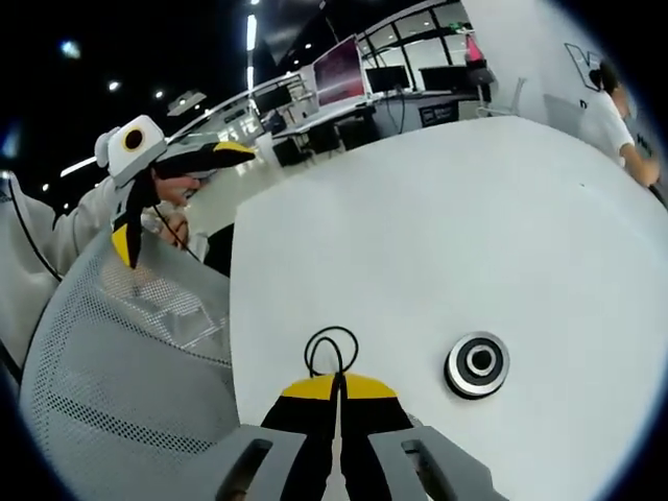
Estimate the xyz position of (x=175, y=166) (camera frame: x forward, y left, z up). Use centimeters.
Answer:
(18.2, 18.2, 11.2)

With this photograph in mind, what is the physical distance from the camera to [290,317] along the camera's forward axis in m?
0.198

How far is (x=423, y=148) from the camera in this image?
0.411 metres

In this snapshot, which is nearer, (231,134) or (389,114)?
(389,114)

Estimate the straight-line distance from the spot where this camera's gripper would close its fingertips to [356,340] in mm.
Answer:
38

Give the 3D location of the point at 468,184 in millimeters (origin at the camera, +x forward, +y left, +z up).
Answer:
(263, -190, 118)

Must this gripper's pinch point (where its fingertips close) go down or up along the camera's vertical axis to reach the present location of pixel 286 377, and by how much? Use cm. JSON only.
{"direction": "down", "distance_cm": 2.6}

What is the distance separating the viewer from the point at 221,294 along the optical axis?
27.1 cm

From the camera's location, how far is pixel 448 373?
110 mm

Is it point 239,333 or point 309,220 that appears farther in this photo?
point 309,220

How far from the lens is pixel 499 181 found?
0.817 feet

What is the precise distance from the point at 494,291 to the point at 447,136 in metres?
0.488

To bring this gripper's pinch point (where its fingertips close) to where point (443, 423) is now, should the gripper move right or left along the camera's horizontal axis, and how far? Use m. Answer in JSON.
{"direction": "right", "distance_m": 0.061}

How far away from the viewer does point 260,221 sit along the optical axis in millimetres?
375

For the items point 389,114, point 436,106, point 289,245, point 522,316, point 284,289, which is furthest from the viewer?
point 389,114

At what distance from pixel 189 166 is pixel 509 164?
0.489m

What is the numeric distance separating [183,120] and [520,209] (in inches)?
208.48

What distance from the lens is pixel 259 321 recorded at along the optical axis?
206 mm

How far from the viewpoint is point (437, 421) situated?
10.0 cm

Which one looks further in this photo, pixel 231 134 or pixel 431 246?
pixel 231 134

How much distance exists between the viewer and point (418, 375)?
0.418ft

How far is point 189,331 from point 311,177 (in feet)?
1.251

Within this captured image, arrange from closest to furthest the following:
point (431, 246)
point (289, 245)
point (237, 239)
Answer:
point (431, 246) < point (289, 245) < point (237, 239)

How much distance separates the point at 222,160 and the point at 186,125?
16.651 ft

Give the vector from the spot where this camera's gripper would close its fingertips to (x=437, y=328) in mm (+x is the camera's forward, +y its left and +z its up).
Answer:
(21, -70, 15)

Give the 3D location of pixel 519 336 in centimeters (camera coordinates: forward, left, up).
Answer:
(11.4, -13.3, -5.2)

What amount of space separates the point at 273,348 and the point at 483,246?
8.60 inches
